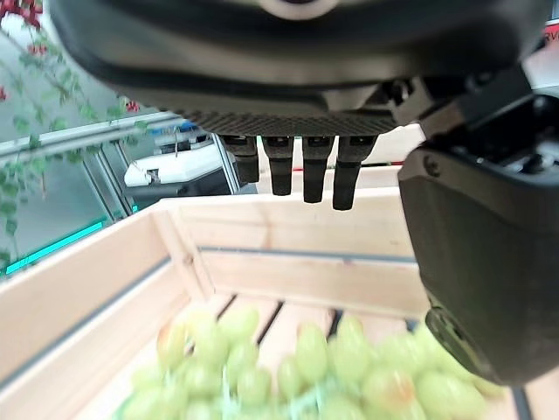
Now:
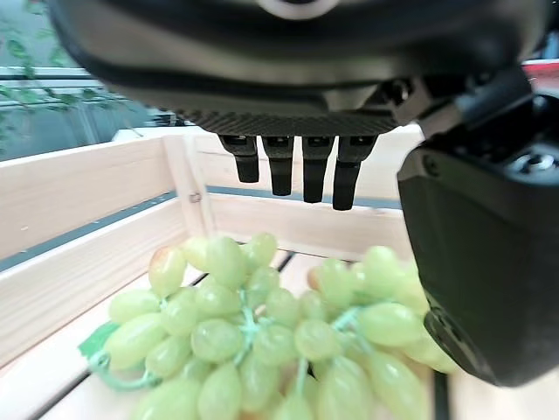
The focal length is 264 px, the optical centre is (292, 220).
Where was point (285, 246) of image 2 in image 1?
[274, 288]
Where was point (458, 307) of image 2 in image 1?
on the gripper
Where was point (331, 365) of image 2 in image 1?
out of view
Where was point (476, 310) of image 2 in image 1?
on the gripper
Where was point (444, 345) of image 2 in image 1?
on the gripper
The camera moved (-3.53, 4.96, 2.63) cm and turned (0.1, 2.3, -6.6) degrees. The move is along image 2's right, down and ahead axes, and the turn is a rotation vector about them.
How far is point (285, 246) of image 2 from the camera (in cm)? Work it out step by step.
Same point in image 1: (274, 288)
Lens distortion: small
Without the rotation = (274, 288) rotated by (-0.1, -2.3, 6.6) degrees = (256, 286)
Parallax in y = 286 - 246 = 40 px
Pixels from centre = 286 - 220 = 66 px
Depth = (focal length * move down - pixels from centre * move ahead) / parallax = (264 * 4.96 - 66 * 2.63) / 40 = (1309.44 - 173.58) / 40 = 1135.86 / 40 = 28.4 cm
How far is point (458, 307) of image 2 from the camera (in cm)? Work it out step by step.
Same point in image 1: it moves with the camera, so can't triangulate
Depth: about 6.5 cm
